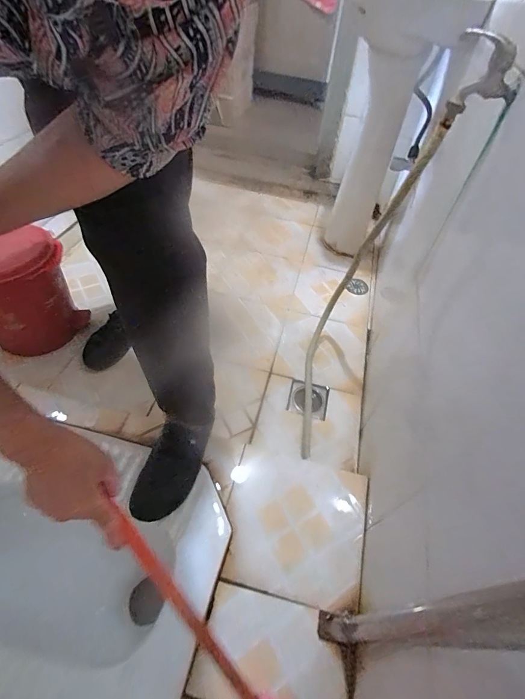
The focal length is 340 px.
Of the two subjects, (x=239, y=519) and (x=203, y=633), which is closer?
(x=203, y=633)

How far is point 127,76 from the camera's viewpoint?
0.702 feet

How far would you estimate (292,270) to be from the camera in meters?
1.195

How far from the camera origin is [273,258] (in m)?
1.219

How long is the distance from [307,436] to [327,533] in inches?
9.44

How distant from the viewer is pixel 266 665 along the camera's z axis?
0.507 metres

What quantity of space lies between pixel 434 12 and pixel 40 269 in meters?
0.997

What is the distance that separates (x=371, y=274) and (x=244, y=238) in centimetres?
47.9

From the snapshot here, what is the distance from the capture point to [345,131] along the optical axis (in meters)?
1.245

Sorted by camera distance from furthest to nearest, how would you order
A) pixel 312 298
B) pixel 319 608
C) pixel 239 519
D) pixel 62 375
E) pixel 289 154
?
1. pixel 289 154
2. pixel 312 298
3. pixel 62 375
4. pixel 239 519
5. pixel 319 608

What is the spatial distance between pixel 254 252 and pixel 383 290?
46.1cm

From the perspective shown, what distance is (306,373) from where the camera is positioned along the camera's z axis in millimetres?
948

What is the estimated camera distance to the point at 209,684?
48.1 cm

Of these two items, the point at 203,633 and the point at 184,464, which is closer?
the point at 203,633

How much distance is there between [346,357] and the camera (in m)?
1.003

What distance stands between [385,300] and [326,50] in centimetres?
126.8

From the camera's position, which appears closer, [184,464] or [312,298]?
[184,464]

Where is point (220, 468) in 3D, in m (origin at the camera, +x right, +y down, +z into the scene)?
(-0.085, 0.242, 0.693)

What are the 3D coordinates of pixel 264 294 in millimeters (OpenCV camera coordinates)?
(7, -179, 1109)

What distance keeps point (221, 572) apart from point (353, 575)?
224 mm

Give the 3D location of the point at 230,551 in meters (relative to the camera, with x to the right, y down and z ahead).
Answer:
(-0.056, 0.350, 0.592)

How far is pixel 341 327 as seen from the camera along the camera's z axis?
1060mm

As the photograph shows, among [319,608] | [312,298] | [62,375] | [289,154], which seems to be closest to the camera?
[319,608]
